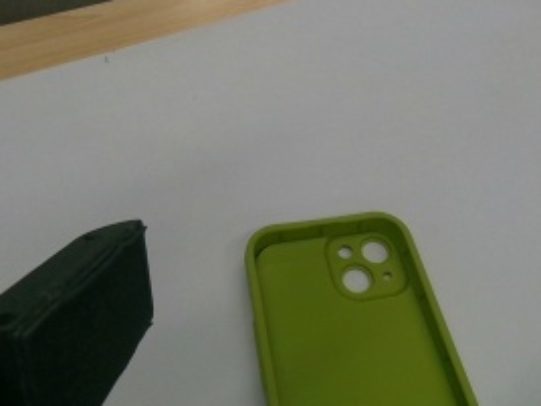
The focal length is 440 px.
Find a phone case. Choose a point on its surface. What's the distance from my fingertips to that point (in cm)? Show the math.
Where the fingertips would meet: at (348, 239), depth ≈ 11.4 cm
Phone case: at (368, 390), depth ≈ 17.1 cm
Ahead = object depth - fingertip depth = 17.1 - 11.4 = 5.7 cm
Right of the fingertips ≈ 1.3 cm
Down from the fingertips ≈ 6.3 cm
Distance = √(ahead² + right² + down²) = √(5.7² + 1.3² + 6.3²) = 8.6 cm
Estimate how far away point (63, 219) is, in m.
0.21
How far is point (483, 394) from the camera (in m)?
0.17
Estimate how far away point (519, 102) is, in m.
0.29
